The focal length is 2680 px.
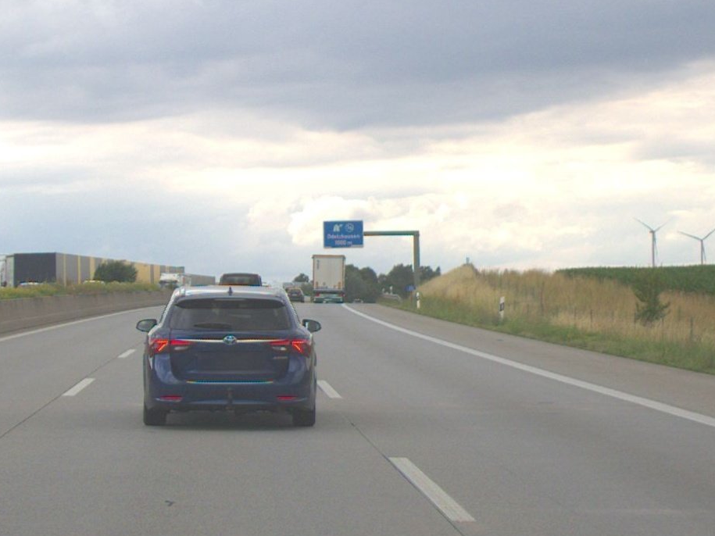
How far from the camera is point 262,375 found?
2488 cm

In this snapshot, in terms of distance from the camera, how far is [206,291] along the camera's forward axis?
25707 mm

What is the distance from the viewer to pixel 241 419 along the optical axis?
28.2 m

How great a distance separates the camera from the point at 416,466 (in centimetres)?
2177

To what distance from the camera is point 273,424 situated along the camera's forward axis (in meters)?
27.6

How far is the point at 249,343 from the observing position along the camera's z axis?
25.1 metres
